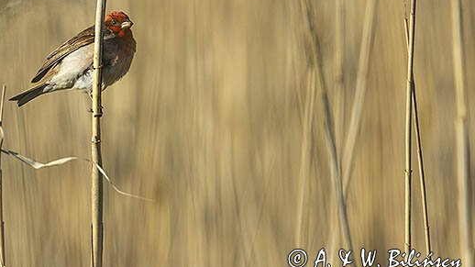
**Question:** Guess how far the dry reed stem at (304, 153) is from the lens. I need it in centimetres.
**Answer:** ~117.0 cm.

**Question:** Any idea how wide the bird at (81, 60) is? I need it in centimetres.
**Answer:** ~6.5 cm.

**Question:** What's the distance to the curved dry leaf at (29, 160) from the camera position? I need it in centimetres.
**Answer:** ~86.4 cm.

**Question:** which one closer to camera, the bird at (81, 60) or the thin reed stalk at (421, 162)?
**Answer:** The thin reed stalk.

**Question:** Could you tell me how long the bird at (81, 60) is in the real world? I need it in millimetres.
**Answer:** ~150 mm.

